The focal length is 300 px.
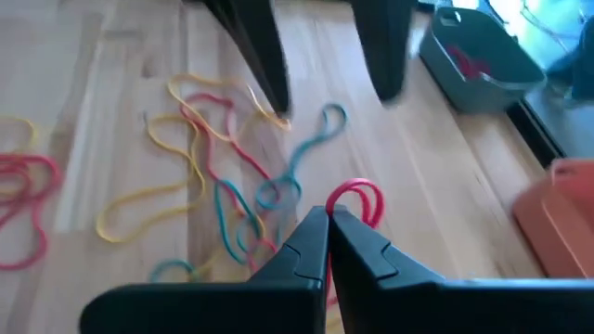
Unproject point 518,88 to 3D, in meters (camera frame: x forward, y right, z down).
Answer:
(0.338, 0.245, -0.090)

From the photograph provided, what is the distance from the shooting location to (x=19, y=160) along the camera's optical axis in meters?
0.22

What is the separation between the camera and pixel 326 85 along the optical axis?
0.35m

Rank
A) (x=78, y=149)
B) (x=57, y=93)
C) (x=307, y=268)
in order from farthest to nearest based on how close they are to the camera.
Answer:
(x=57, y=93), (x=78, y=149), (x=307, y=268)

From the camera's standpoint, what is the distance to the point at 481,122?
383 mm

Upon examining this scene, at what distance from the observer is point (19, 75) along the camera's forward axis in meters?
0.26

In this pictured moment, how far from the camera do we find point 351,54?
0.40 m

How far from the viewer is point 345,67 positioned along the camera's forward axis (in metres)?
0.38

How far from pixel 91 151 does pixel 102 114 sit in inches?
1.56

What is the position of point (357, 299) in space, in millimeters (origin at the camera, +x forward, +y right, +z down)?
(68, 12, 30)

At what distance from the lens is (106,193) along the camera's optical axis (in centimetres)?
22.6

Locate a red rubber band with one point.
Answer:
[357,199]

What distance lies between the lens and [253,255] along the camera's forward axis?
0.747 feet

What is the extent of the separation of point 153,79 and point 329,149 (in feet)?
0.61

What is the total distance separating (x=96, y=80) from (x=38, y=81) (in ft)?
0.14

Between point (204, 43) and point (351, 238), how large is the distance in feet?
1.09

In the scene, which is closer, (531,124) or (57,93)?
(57,93)

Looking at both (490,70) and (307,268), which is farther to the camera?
(490,70)
